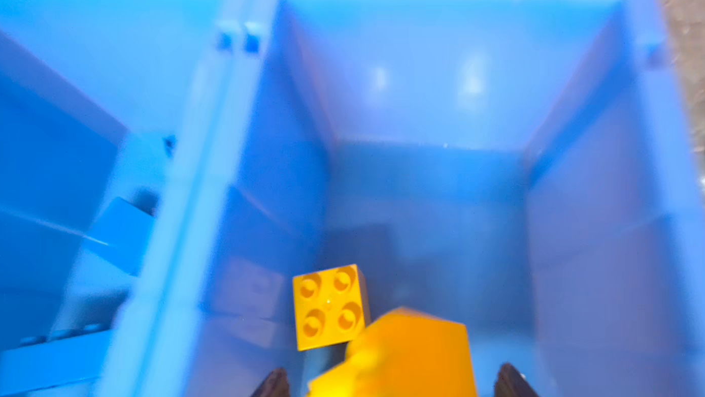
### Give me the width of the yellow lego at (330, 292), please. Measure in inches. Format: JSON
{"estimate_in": 1.3}

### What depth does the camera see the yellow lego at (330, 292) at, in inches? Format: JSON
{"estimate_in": 6.4}

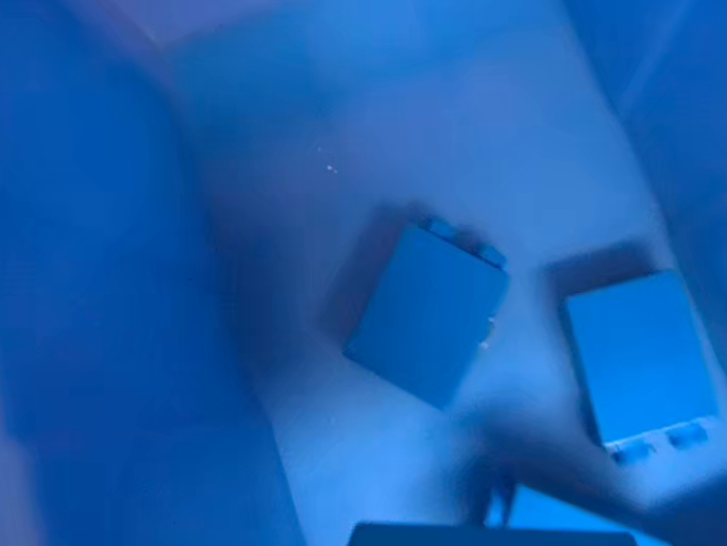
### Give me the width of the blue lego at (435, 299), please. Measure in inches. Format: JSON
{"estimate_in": 1.3}

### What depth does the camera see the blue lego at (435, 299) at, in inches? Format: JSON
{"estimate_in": 7.6}

